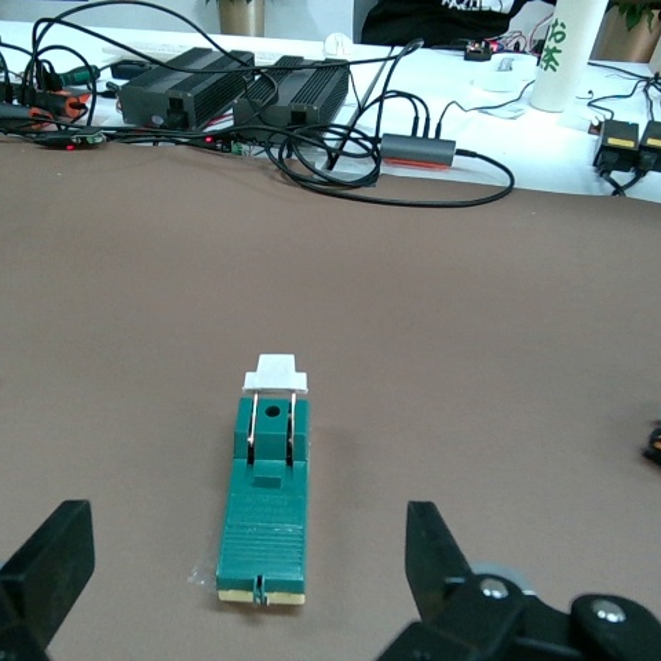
**Question:** Teleop here, how wide is the load switch near (267, 496) so I can set the jaws, in cm? Tell me briefly.
**Answer:** It's about 4.3 cm across.

**Question:** length the load switch near (267, 496) please
Report lengths in cm. Tell me briefly.
**Answer:** It's 14.2 cm long.

**Question:** Quick one: depth of the load switch near (267, 496), in cm? Tell me briefly.
**Answer:** It's 28.9 cm away.

